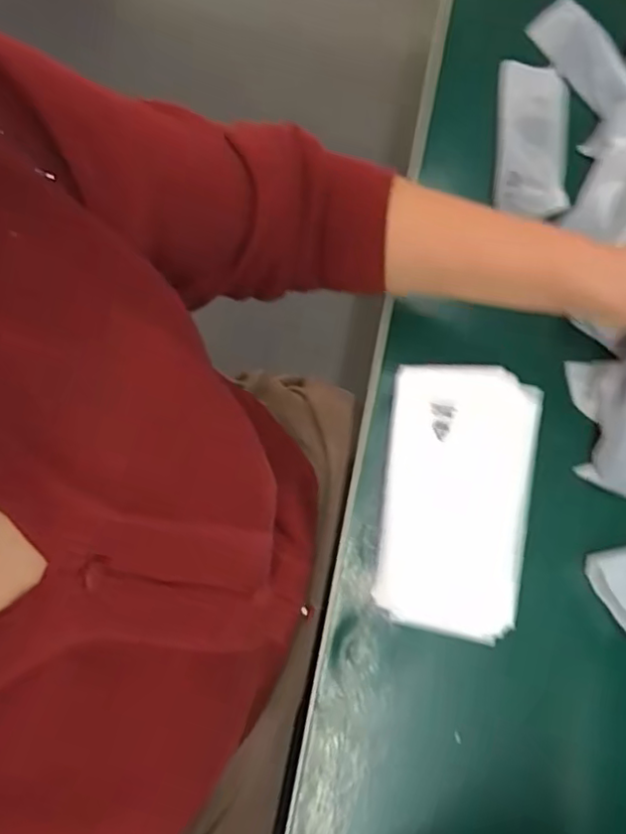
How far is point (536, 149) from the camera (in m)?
0.480
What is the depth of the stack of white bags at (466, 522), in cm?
43.0
